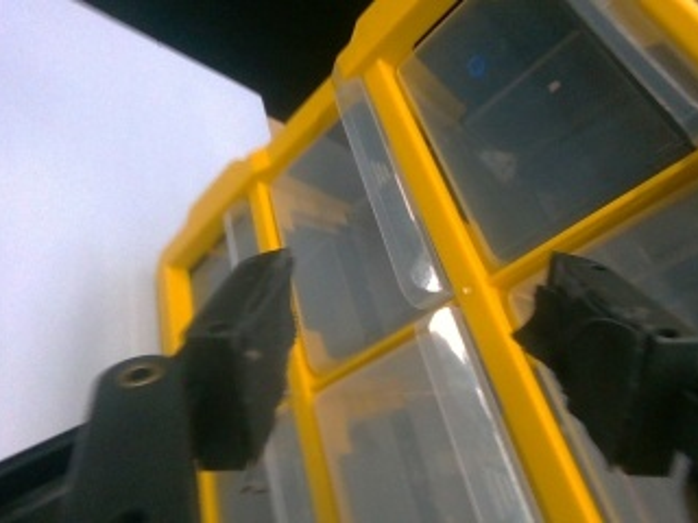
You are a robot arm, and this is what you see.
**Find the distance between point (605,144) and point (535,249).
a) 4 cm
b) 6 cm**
a)

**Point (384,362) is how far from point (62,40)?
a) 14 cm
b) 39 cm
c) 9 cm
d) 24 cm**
b)

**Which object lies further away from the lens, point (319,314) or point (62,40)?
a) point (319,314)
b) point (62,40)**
b)

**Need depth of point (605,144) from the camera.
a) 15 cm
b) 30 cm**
a)

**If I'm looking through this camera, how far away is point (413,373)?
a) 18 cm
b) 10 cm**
a)

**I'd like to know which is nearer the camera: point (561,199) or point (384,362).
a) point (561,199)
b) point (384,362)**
a)

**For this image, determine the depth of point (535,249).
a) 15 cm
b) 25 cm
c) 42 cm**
a)

